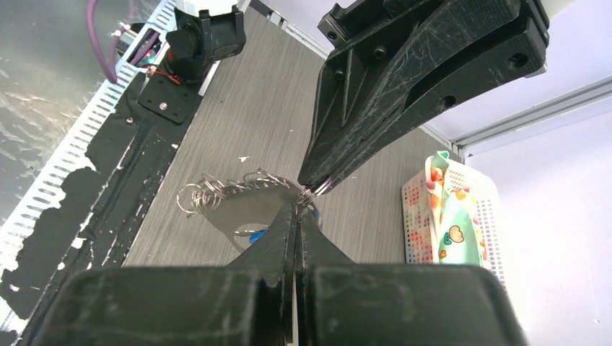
Question: depth from camera for the surface at (110, 96)
No need to be exact.
Answer: 44 cm

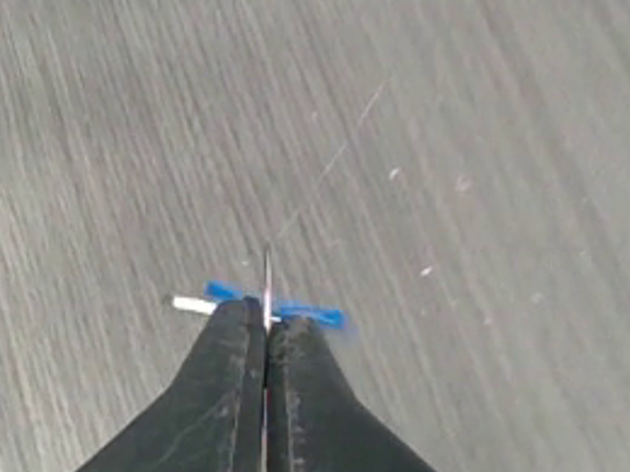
Question: depth from camera for the surface at (396, 359)
No need to be exact.
Answer: 33 cm

